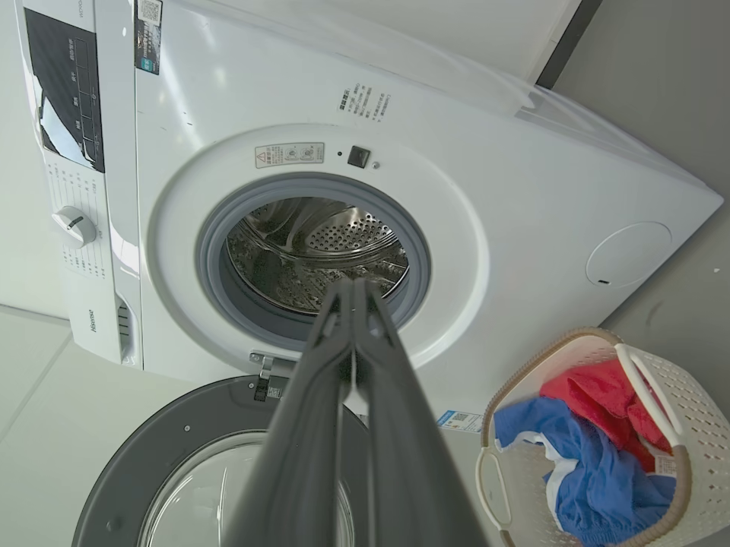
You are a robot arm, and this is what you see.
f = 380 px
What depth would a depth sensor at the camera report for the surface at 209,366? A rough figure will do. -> 65 centimetres
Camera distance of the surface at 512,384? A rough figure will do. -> 59 centimetres
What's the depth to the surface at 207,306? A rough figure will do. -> 58 centimetres
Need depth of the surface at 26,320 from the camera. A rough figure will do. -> 144 centimetres
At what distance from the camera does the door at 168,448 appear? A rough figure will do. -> 54 centimetres
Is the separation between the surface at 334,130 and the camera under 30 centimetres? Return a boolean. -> False
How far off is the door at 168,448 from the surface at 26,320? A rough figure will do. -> 141 centimetres
